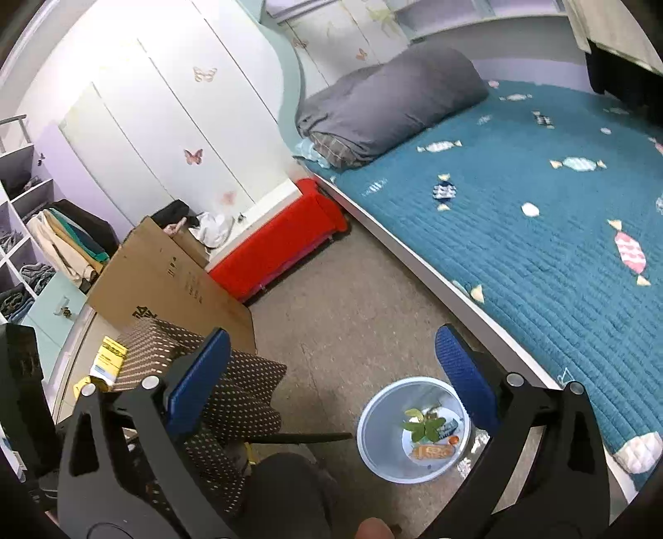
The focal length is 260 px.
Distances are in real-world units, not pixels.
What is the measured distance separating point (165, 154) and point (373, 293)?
1.412 meters

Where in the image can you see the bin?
[385,406]

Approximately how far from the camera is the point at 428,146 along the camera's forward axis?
0.833 m

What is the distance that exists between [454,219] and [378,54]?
1450mm

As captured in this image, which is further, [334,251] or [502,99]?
[334,251]

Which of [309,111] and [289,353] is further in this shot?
[309,111]

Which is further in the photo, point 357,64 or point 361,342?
point 357,64

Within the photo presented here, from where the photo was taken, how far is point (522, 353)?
0.954ft

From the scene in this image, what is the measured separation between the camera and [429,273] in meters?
0.526

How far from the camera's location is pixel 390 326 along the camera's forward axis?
92.1 centimetres

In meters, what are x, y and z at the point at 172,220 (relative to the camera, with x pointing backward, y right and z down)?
(-1.208, -0.895, -0.193)

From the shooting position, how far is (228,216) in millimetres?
1478

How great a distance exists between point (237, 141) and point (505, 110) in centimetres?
140.2

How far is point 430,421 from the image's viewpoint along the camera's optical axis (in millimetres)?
576

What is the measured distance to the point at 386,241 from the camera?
762 millimetres

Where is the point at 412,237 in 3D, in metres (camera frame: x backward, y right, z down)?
(-0.575, 0.184, -0.042)

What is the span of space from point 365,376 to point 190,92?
5.512 ft

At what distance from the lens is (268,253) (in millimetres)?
1354
